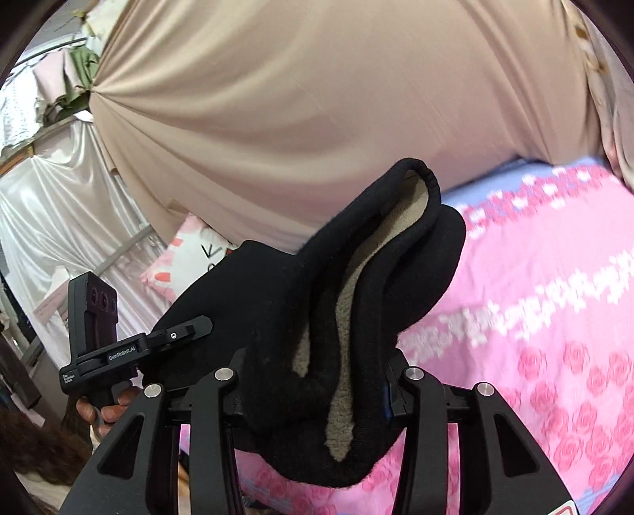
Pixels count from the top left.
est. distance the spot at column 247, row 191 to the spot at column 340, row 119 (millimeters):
347
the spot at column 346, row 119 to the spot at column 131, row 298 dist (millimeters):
949
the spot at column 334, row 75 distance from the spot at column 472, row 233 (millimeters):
386
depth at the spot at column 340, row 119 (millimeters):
414
